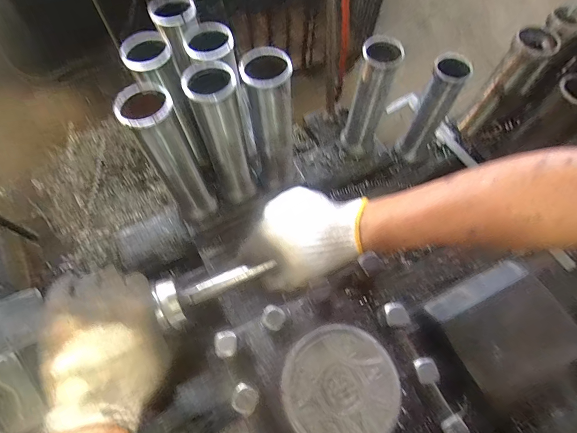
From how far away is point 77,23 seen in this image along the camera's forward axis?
1615 mm

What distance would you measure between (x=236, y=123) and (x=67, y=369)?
10.70 inches

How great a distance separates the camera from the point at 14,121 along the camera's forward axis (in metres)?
1.582

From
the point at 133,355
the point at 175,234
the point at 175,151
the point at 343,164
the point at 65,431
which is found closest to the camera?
the point at 65,431

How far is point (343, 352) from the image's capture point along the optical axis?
0.785 feet

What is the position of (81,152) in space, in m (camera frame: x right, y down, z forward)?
(-0.720, -0.224, 1.149)

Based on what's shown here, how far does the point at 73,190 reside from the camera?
1.059 meters

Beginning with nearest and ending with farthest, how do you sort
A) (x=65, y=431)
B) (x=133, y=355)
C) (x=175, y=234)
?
(x=65, y=431), (x=133, y=355), (x=175, y=234)

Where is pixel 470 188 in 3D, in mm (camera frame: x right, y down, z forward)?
(148, -23, 267)

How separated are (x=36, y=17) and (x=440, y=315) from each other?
83.38 inches

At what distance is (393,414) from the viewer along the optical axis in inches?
8.80

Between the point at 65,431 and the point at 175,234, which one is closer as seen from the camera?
the point at 65,431

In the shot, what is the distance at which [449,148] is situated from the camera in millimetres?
607

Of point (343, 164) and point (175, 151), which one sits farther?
point (343, 164)

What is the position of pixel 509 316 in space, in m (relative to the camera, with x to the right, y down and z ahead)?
(0.260, 0.117, 0.387)

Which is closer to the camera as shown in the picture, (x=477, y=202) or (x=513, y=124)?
(x=477, y=202)

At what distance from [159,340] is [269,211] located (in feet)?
0.521

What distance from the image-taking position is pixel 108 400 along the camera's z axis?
0.824ft

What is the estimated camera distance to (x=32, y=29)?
1.614m

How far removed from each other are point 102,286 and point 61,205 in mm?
952

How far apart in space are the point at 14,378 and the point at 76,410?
61 millimetres

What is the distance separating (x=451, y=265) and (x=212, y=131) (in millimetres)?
410

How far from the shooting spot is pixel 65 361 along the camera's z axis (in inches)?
10.12
